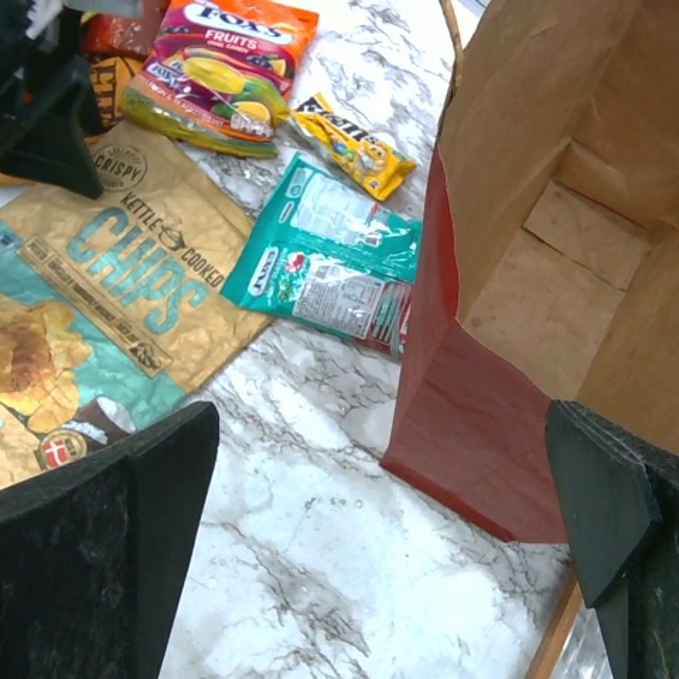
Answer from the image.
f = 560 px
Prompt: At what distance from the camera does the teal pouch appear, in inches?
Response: Approximately 17.2 in.

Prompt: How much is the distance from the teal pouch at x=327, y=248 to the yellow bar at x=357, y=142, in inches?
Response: Approximately 4.2 in.

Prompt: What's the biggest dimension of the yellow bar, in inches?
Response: Approximately 4.6 in.

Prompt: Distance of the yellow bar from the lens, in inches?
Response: Approximately 18.7 in.

